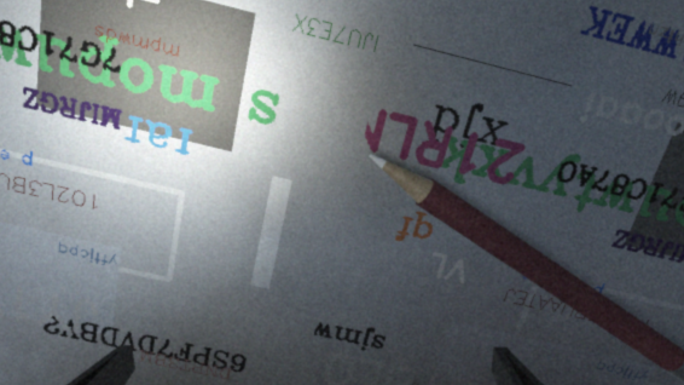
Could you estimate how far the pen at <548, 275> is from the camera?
~141 mm
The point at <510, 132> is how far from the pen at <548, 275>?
~47 mm
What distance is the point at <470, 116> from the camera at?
~138 mm
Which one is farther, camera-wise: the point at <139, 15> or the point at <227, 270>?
the point at <227, 270>
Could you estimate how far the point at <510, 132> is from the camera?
~139 mm
